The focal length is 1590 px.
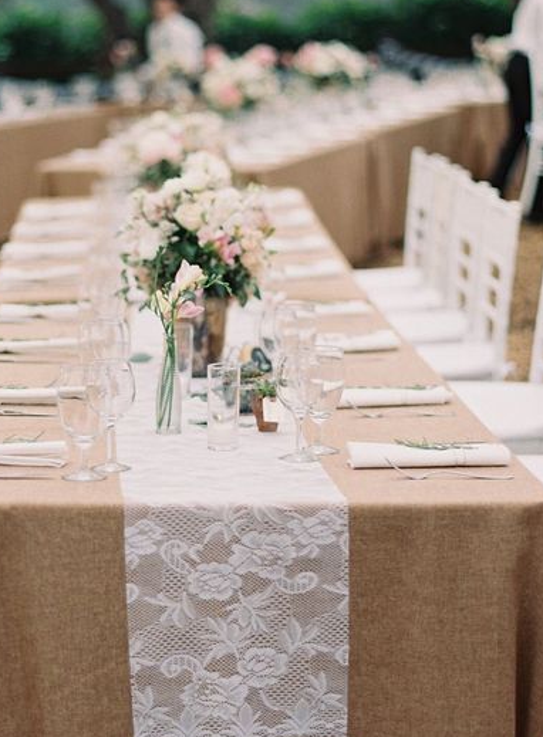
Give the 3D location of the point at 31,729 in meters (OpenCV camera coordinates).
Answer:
(-0.39, 0.58, 2.58)

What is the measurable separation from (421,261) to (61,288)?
2.64 metres

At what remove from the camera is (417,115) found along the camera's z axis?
11.2 metres

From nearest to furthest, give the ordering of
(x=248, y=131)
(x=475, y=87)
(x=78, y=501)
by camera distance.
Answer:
(x=78, y=501)
(x=248, y=131)
(x=475, y=87)

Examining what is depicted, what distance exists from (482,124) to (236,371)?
953 cm

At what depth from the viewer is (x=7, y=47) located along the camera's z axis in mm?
19040

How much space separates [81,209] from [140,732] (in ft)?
13.1

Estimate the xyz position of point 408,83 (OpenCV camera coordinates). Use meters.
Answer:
(1.15, -2.39, 13.29)

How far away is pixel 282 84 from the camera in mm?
12296

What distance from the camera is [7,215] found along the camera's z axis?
1024 centimetres

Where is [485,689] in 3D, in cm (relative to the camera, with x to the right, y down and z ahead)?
(34, 52, 262)

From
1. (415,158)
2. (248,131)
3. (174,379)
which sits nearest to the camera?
(174,379)

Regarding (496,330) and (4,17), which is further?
(4,17)

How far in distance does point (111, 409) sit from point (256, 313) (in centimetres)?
173

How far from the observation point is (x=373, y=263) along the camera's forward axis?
9.70 m

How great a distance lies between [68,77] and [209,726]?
56.0 ft

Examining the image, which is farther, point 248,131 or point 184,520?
point 248,131

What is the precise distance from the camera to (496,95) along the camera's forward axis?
1270cm

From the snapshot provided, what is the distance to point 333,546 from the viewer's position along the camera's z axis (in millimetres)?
2591

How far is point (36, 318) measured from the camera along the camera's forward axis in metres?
4.25

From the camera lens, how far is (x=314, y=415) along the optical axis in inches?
114

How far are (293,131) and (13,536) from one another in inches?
293
